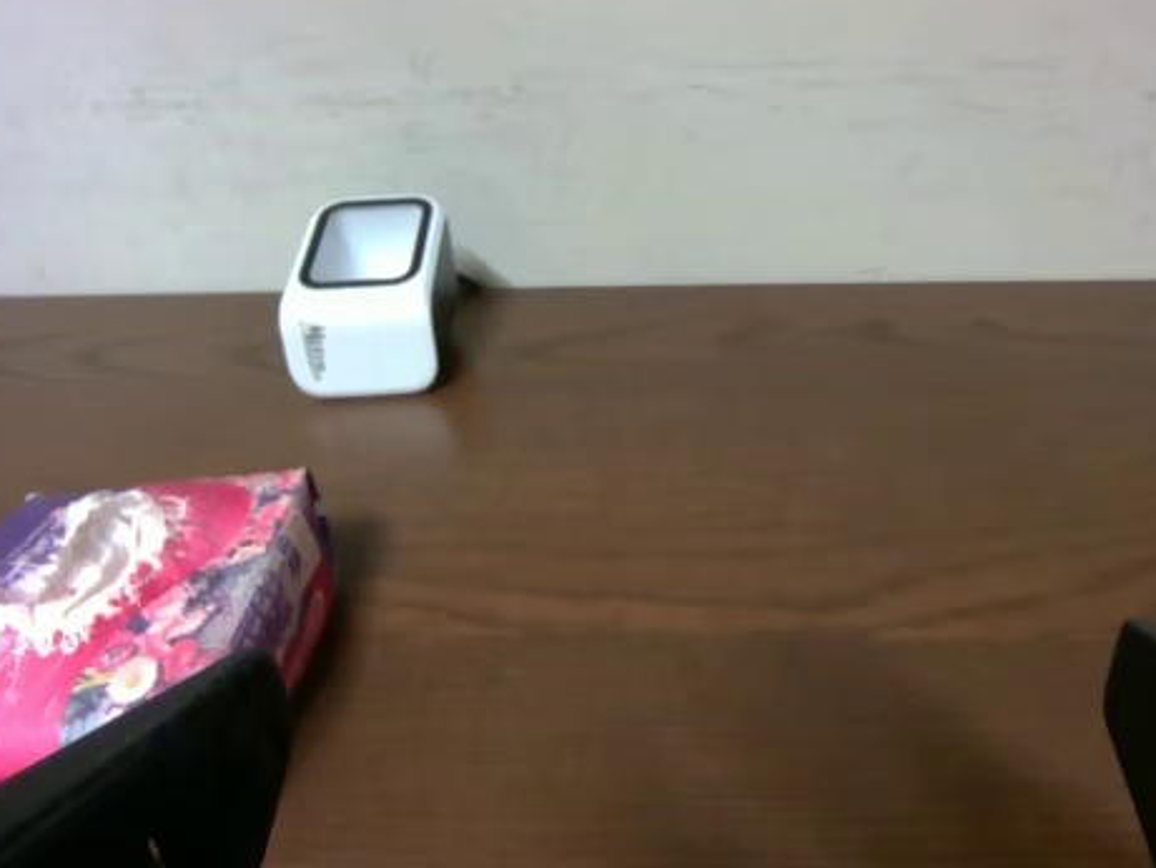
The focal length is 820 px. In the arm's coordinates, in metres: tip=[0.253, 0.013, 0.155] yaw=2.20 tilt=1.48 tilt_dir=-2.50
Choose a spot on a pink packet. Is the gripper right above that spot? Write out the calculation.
Pink packet: pixel (121, 583)
Where the gripper would land: below the image
Gap right in the image ≈ -0.186 m
Gap up in the image ≈ 0.133 m
Image right, in the arm's axes = (cos(yaw), sin(yaw)) = (cos(2.20), sin(2.20)) = (-0.589, 0.808)
Image up, in the arm's axes = (-sin(yaw), cos(yaw)) = (-0.808, -0.589)
Move = gap right × image right + gap up × image up = -0.186 × (-0.589, 0.808) + 0.133 × (-0.808, -0.589) = (0.002, -0.229) m
Target = tip + move = (0.253, 0.013) + (0.002, -0.229) = (0.255, -0.216) m
Distance to move = √(0.002² + (-0.229)²) = 0.229 m
Lined up (within 0.02 m)? 0.229 ≥ 0.02, so no
